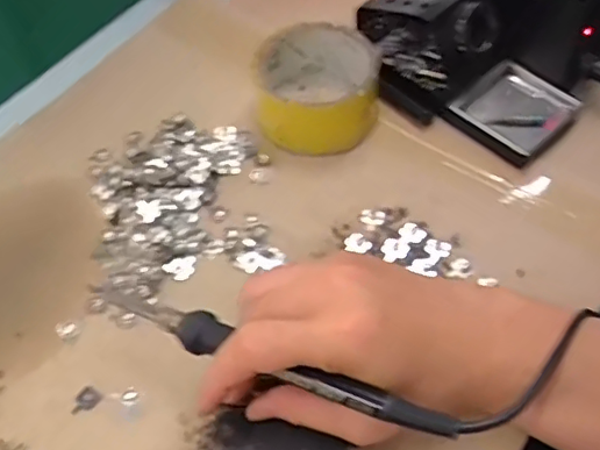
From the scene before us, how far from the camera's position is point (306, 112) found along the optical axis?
44.1cm

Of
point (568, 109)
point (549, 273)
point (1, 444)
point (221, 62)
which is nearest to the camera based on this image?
point (1, 444)

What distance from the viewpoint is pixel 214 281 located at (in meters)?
0.417

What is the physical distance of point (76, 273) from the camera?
421 millimetres

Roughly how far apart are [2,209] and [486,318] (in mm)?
326

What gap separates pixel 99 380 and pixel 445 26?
31.4 cm

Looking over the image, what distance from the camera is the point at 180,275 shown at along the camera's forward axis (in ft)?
1.368

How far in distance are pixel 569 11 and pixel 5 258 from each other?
1.351 feet

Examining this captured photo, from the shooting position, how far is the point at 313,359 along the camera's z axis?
29.3cm

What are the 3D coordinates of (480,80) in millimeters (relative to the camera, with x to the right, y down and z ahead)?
(130, -104, 472)

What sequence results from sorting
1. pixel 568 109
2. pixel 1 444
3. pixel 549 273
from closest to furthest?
pixel 1 444, pixel 549 273, pixel 568 109

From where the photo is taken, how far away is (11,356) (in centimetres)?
39.2

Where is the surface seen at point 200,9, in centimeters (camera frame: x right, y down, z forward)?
(-8.4, -18.2, 56.0)

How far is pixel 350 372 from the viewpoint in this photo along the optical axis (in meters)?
0.297

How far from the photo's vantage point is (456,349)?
1.052 feet

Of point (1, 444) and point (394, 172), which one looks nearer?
point (1, 444)

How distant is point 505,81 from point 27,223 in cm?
35.4

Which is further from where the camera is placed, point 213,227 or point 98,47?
point 98,47

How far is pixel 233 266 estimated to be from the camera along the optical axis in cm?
42.0

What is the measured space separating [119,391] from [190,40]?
0.306 metres

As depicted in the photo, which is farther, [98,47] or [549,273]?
[98,47]

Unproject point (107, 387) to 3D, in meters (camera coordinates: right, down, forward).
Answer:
(-0.111, 0.094, 0.378)

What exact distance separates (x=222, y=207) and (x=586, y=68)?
27.1cm
